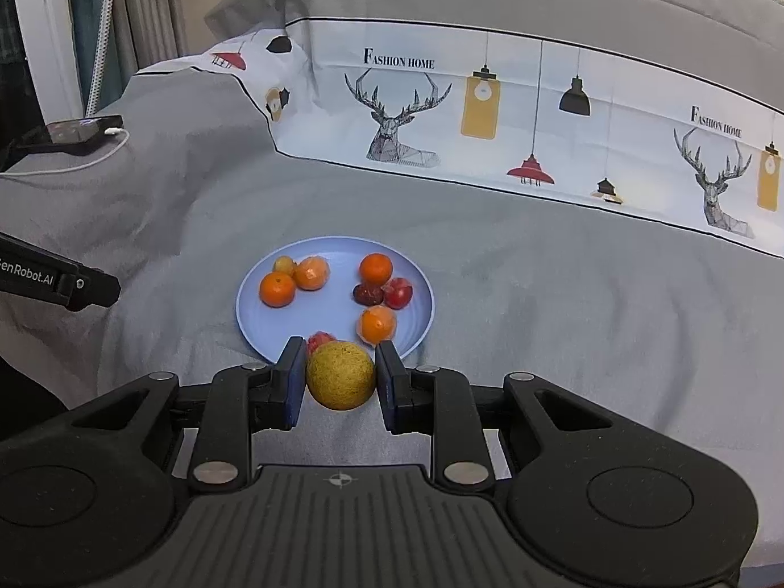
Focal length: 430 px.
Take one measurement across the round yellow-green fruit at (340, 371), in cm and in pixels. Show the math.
Physical size ≈ 2.2 cm
Edge pixels: (340, 341), (340, 410)
Apparent size = 410 - 341 = 69 px
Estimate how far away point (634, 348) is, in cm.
37.0
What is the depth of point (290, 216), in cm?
58.1
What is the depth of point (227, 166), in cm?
60.3
